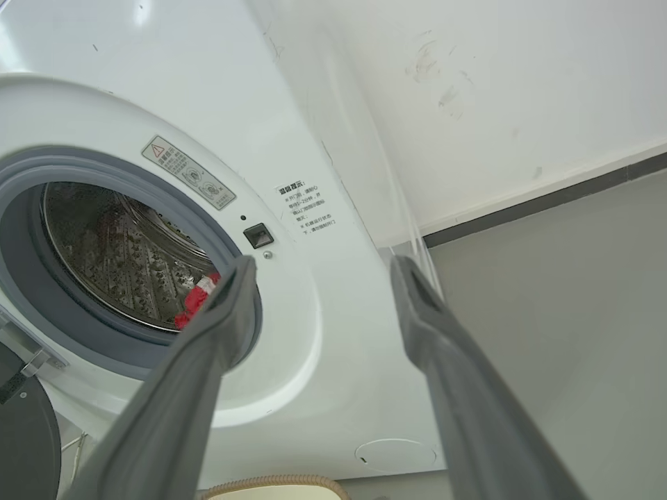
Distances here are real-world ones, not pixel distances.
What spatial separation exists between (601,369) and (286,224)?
572 millimetres

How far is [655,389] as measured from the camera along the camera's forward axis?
489mm

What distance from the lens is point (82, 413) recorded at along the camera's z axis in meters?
0.52

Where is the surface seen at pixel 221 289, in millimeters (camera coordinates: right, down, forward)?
(-31, 11, 93)

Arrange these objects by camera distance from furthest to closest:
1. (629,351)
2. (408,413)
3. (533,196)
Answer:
(533,196)
(629,351)
(408,413)

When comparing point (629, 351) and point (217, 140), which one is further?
point (629, 351)

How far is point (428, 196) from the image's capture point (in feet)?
2.96

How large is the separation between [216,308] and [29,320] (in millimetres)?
521

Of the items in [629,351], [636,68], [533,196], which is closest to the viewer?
[629,351]

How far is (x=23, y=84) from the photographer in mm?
249

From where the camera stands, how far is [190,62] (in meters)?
0.22

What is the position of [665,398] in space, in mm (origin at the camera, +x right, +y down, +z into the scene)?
(466, 209, 474)

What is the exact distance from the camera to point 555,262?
751 mm

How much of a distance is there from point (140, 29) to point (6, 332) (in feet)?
1.55

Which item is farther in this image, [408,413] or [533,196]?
[533,196]

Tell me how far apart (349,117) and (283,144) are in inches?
7.35

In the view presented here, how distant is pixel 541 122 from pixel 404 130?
11.76 inches

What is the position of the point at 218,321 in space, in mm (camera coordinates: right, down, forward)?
(-28, 17, 82)

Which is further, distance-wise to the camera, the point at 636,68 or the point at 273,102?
the point at 636,68

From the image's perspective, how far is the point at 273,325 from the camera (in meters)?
0.39

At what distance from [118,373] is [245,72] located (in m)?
0.47

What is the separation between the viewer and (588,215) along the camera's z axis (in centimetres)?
80.5

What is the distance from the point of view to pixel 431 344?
80 millimetres
